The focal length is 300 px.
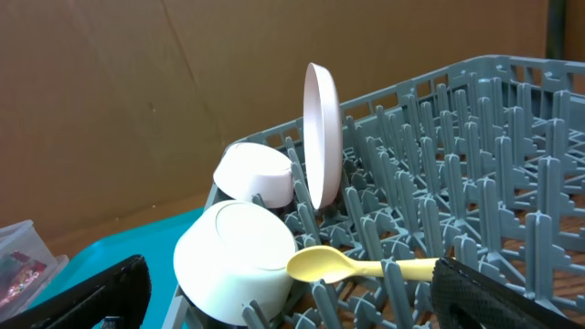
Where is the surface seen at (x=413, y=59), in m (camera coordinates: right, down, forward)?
(0.233, -0.194, 0.556)

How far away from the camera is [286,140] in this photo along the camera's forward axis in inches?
21.26

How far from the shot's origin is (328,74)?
1.023 feet

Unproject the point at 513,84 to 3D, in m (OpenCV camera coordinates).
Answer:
(0.346, -0.122, 0.455)

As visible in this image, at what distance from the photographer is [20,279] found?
482mm

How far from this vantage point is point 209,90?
56.7 centimetres

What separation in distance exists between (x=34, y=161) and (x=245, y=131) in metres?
0.457

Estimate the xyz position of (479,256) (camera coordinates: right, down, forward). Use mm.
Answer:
(179, 88, 277)

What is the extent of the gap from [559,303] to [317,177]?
0.256m

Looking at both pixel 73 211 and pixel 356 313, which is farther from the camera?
pixel 73 211

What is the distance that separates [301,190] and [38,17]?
1.789ft

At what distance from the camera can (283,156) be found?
17.15 inches

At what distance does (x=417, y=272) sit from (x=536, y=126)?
310 millimetres

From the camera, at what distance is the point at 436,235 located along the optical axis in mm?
262

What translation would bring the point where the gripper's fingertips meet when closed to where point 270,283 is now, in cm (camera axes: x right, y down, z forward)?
(-1.6, 6.4, 14.7)

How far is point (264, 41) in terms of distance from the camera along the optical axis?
0.533 meters

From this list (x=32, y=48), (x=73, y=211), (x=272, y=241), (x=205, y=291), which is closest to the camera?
(x=205, y=291)

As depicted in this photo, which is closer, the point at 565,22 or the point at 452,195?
the point at 452,195

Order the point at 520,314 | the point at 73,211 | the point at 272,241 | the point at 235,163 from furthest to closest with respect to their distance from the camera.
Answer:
the point at 73,211
the point at 235,163
the point at 272,241
the point at 520,314

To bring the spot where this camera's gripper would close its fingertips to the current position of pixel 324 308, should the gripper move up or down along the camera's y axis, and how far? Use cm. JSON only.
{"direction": "down", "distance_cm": 7.0}

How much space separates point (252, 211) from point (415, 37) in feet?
1.484

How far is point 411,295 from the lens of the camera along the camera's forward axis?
0.831ft

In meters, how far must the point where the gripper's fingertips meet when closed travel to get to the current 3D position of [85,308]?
0.054

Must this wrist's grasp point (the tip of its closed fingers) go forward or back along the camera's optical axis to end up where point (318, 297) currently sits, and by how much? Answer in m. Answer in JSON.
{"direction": "forward", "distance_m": 0.115}

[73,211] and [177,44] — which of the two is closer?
[177,44]

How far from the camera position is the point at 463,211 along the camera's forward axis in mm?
321

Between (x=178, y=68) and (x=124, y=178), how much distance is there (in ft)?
0.910
